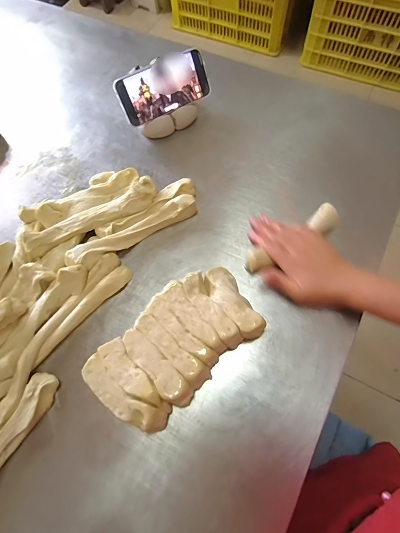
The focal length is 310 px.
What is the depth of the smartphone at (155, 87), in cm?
51.5
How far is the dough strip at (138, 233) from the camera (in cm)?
45.7
